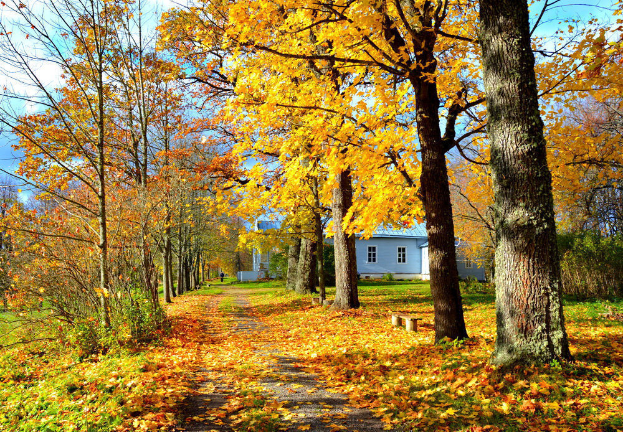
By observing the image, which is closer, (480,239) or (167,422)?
(167,422)

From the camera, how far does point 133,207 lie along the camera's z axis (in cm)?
948

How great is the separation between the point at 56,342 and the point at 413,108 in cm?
910

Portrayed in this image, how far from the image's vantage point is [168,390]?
199 inches

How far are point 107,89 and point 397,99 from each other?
945 centimetres

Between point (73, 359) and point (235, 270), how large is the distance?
49014mm

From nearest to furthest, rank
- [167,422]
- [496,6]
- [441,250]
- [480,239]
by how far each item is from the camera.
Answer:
[167,422]
[496,6]
[441,250]
[480,239]

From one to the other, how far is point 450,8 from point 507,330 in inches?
270

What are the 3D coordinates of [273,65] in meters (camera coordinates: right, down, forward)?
(-0.75, -2.96, 7.56)

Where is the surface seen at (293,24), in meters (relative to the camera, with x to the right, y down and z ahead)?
(-0.42, -4.35, 8.77)

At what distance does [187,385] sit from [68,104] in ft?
32.4

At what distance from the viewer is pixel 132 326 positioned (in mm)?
7559

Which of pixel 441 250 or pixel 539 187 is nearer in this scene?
pixel 539 187

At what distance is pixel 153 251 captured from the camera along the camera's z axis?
355 inches

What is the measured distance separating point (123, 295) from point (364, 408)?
18.7 ft

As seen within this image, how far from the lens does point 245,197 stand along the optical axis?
14.9 meters

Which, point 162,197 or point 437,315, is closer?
point 437,315

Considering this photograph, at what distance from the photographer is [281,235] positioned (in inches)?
700

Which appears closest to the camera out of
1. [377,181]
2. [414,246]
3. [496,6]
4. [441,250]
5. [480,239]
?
[496,6]

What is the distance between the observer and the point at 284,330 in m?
10.7

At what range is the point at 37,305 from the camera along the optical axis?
7.36m

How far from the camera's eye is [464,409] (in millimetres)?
4059

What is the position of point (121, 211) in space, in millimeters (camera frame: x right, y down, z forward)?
(-4277, -91, 8695)
